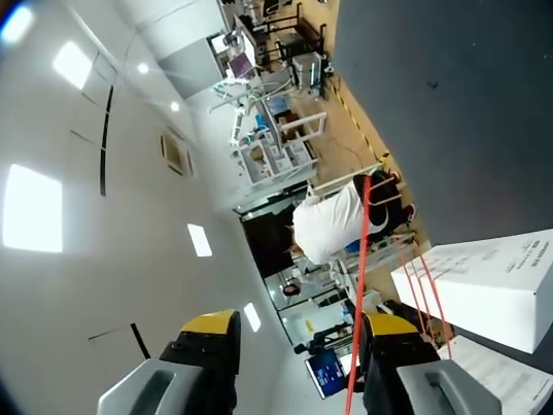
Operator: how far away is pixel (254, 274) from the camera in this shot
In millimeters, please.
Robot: 5824mm
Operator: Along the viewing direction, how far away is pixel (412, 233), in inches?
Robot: 65.9in
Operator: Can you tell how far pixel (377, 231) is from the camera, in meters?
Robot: 1.323m
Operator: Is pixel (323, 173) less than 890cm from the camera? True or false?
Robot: True
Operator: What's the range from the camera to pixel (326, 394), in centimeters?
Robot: 173.6cm
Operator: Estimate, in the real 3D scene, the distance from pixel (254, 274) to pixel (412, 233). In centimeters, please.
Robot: 482.2cm
